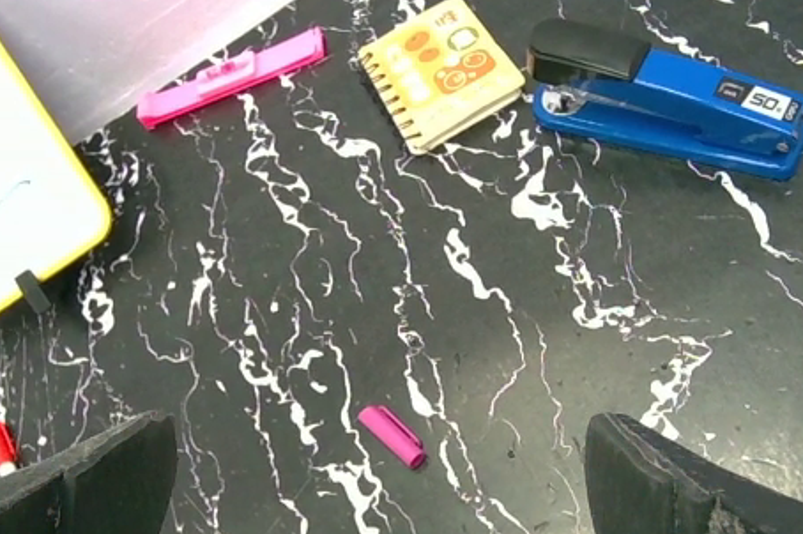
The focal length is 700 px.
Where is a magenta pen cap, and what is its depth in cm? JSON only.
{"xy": [393, 437], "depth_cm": 36.7}
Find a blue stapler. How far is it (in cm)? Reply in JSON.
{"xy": [672, 94], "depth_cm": 34.5}
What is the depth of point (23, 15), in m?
0.511
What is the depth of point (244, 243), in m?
0.471
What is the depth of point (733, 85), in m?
0.339
